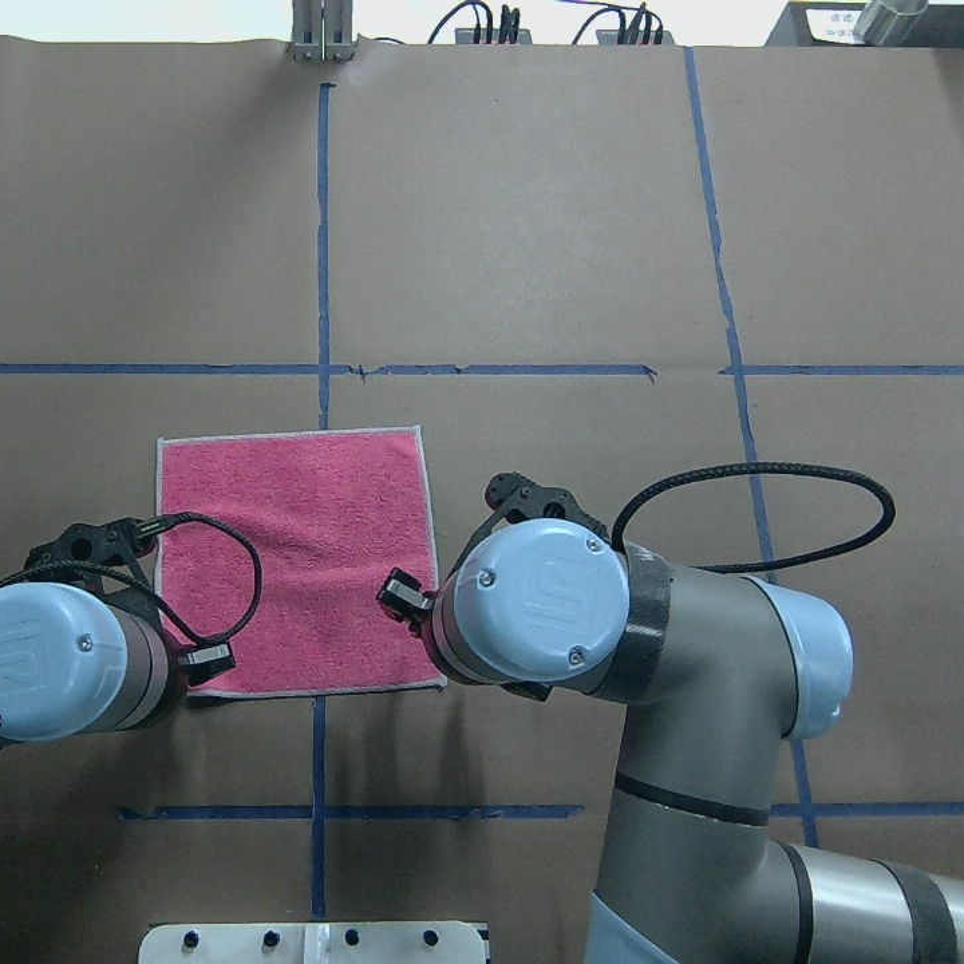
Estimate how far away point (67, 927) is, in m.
0.73
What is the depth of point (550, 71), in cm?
103.0
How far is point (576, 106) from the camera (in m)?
1.02
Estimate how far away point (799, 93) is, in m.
1.02
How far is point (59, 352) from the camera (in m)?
0.90
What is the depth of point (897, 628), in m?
0.82
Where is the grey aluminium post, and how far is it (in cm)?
(322, 30), 98.9 cm
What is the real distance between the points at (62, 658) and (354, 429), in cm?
46.7
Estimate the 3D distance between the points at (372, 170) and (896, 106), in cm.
57.9
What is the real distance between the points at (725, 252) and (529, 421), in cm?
27.8
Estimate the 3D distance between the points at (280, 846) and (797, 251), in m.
0.76
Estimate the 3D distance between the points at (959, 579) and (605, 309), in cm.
39.6
